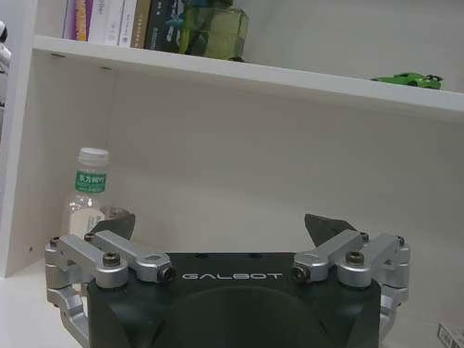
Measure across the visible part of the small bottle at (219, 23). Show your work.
True size ≈ 9.5 cm
Endpoints: (184, 18), (247, 27)
Size in pixels = sqrt((247 - 184)^2 + (27 - 18)^2) = 64 px
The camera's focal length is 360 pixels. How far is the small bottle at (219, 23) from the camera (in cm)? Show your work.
Depth = focal length * true size / size in pixels = 360 * 9.5 / 64 = 53.4 cm
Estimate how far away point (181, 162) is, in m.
0.686
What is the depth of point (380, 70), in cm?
59.1
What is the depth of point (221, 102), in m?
0.661
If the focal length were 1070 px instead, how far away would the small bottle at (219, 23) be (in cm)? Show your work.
Depth = focal length * true size / size in pixels = 1070 * 9.5 / 64 = 158.8 cm
